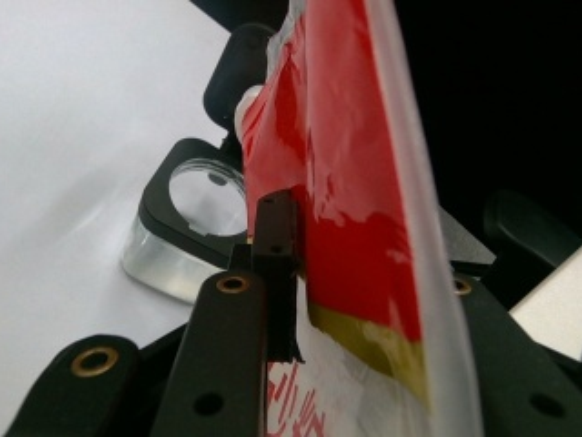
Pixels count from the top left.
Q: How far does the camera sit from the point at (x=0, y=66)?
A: 11.9 inches
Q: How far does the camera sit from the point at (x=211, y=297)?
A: 2.8 inches
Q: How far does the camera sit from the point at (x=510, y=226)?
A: 15.2 inches
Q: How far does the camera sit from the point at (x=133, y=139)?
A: 13.1 inches
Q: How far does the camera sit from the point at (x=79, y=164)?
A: 11.6 inches
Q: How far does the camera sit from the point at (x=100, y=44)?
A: 14.4 inches
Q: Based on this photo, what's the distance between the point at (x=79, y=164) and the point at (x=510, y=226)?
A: 15.2 inches
